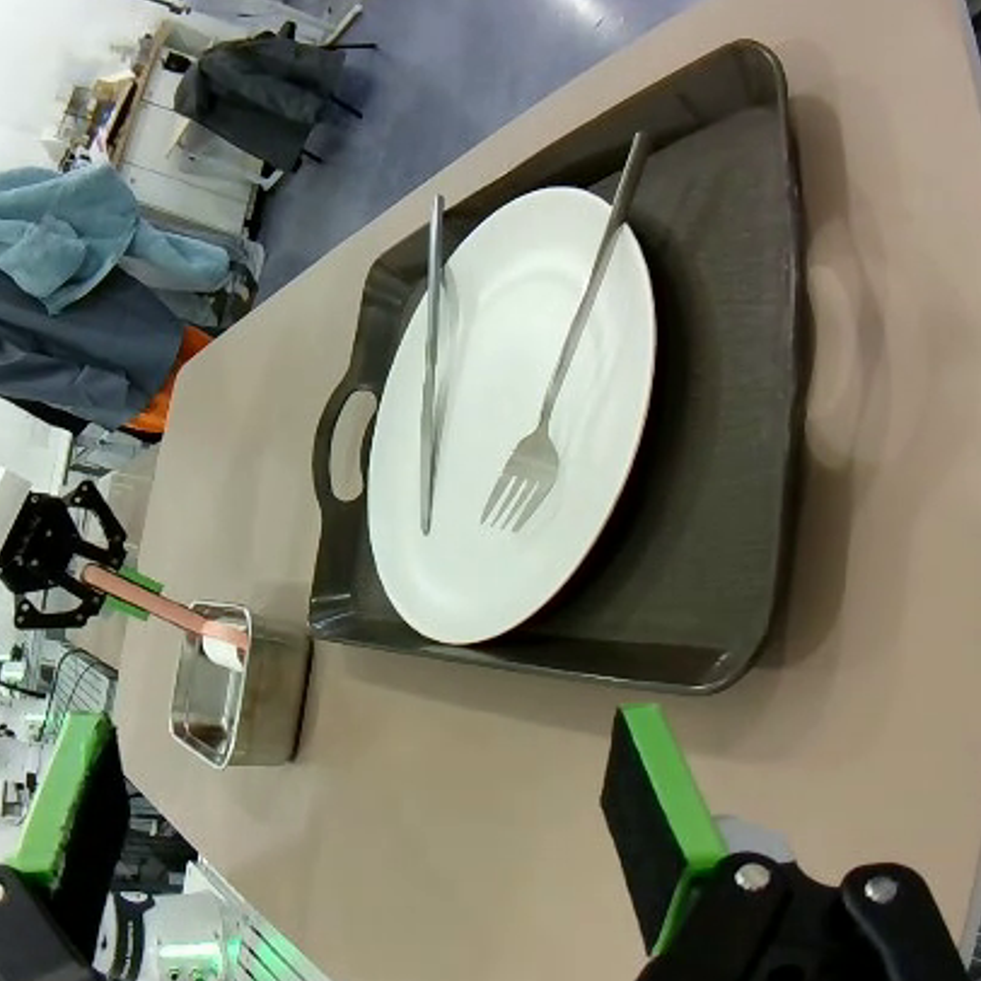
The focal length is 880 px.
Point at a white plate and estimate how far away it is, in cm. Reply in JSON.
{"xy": [465, 583], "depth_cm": 46.7}
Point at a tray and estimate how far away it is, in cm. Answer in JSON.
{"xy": [668, 602], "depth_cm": 35.9}
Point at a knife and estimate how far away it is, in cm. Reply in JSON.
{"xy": [438, 209], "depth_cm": 54.9}
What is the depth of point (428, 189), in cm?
67.3
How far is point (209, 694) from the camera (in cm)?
78.4
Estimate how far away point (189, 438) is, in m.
1.143
